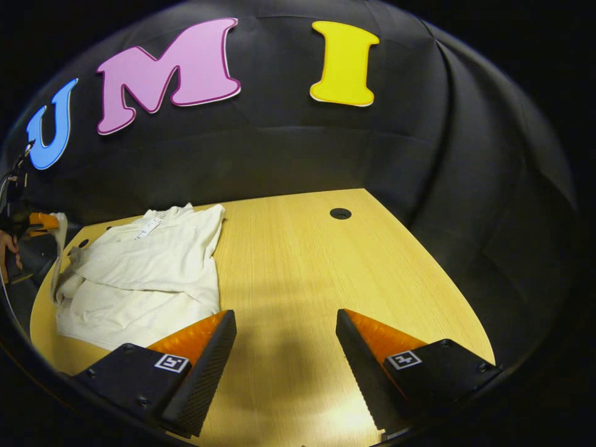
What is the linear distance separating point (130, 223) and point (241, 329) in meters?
0.579

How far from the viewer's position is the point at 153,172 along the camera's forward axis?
417mm

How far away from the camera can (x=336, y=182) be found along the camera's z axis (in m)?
0.585

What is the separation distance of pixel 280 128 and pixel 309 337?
18.74 inches

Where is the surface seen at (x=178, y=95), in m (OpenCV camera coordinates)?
(-0.249, -0.321, 0.283)

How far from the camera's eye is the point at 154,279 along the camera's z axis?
29.4cm

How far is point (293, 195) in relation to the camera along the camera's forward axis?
582 millimetres

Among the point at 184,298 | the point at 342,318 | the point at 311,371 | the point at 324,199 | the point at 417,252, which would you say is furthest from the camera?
the point at 324,199

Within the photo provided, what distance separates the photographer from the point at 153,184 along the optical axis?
17.57 inches

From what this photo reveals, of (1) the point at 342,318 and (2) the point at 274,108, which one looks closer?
(1) the point at 342,318

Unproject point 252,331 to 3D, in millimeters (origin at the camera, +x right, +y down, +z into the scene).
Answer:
(-61, 172, 234)

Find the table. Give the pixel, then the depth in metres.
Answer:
(319,279), 0.317 metres

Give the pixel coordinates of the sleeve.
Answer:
(59, 239)

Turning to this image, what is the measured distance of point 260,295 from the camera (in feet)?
0.953

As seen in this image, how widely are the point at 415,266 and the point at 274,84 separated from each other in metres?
0.515

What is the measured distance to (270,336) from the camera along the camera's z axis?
229 mm

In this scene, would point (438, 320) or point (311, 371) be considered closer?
point (311, 371)

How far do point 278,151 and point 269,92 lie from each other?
175 mm

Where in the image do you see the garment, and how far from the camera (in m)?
[145,273], 0.308 m

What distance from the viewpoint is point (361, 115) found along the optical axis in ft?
1.393
